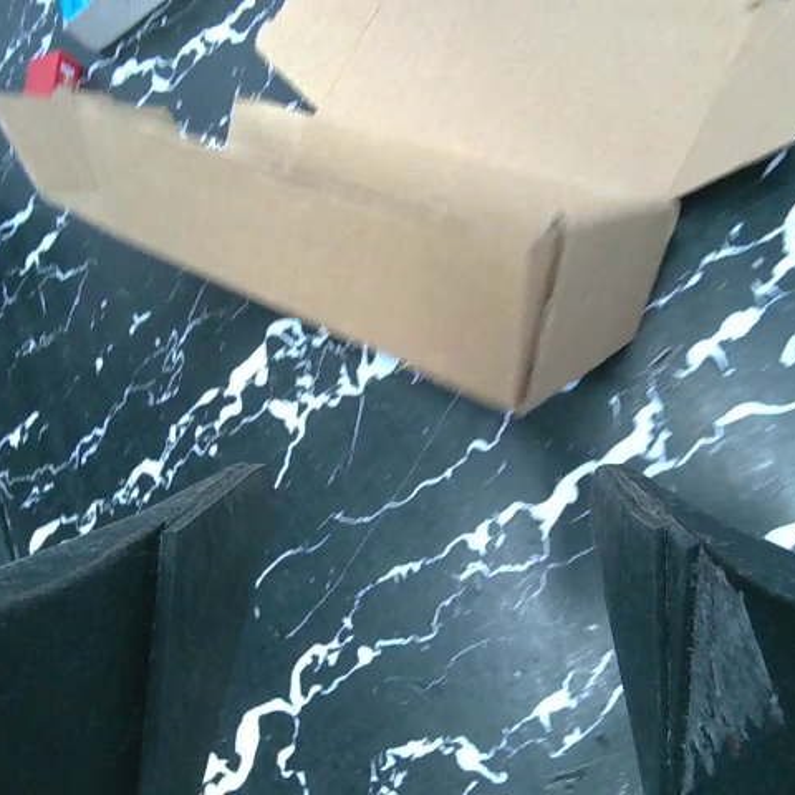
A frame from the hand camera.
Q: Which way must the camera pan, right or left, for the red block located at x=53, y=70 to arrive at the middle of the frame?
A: left
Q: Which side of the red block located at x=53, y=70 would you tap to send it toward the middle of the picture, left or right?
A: left
